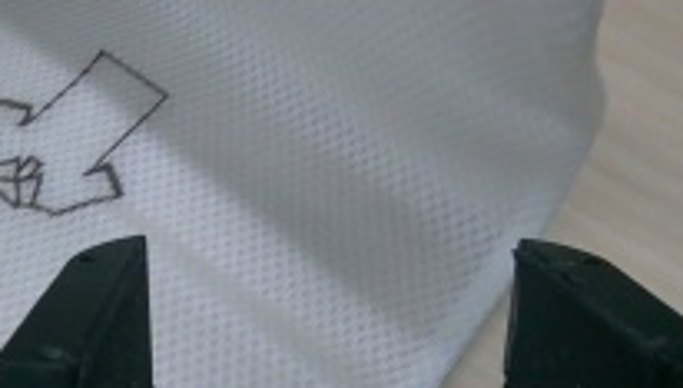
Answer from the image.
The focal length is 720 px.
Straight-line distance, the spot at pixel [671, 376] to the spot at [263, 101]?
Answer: 20.3 cm
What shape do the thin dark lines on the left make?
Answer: They make an angular, irregular outline with a squared-off arm pointing up and to the right.
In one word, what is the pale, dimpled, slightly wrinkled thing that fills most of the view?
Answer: Fabric
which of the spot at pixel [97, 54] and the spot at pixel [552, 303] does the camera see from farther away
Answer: the spot at pixel [97, 54]
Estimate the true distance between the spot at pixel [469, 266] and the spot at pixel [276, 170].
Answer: 7.1 cm
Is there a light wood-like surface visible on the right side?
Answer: Yes, along the right edge.
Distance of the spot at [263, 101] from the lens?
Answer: 25.9 cm
